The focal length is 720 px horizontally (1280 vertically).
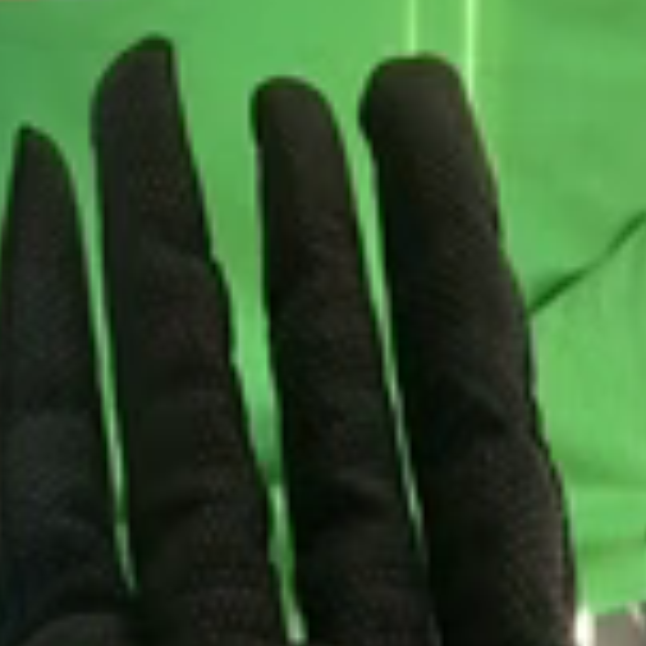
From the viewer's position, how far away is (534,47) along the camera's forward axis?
1.365 m

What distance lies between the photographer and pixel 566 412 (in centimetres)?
145.9

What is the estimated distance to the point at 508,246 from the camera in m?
1.412

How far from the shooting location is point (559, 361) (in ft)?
4.739

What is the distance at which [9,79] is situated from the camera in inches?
51.98

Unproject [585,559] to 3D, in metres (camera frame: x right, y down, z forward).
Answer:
(0.538, 0.275, 1.494)

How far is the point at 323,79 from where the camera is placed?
4.429 ft

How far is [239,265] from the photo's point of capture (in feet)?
4.524

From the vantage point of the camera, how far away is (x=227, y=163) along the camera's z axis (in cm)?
135.7

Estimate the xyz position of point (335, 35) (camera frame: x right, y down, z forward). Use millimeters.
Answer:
(22, -298, 1341)

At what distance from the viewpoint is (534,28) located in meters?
1.361

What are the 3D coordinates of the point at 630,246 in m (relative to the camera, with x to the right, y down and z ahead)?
(0.591, -0.083, 1.413)
